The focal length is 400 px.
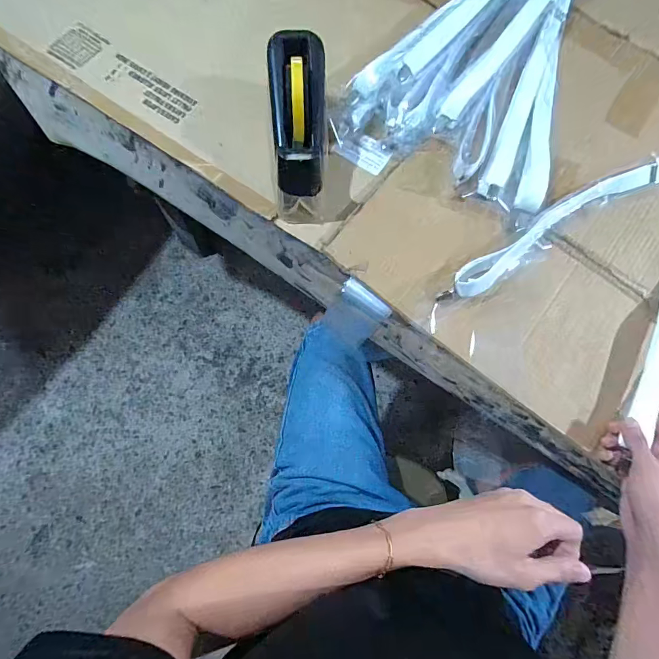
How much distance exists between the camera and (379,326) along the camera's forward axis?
516 mm

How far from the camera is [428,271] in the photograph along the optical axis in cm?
50.2

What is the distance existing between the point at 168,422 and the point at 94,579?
1.416 feet

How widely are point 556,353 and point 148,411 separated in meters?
1.11

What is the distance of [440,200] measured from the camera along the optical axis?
526 millimetres

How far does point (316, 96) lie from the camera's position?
471 mm

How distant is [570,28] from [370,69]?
1.129 ft

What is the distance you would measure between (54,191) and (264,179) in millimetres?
869

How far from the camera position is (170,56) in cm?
58.4

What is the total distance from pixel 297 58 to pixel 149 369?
1.04 meters

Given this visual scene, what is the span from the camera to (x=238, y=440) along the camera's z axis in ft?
3.90

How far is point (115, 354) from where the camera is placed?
123.5cm

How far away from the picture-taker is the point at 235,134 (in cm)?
55.7

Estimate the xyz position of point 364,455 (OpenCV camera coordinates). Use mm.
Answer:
(47, 171, 536)

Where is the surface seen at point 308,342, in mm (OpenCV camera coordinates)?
(-35, 21, 664)

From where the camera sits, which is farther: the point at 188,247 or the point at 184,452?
the point at 188,247

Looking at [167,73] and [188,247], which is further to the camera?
[188,247]

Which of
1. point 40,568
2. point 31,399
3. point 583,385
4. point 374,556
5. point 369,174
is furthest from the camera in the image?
point 31,399

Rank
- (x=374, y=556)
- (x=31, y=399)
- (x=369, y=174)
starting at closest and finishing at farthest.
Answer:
(x=374, y=556) < (x=369, y=174) < (x=31, y=399)

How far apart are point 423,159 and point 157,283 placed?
3.413 ft

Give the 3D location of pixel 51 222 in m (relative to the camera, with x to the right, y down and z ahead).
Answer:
(-0.786, -0.302, 1.122)

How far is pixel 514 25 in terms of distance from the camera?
0.56m
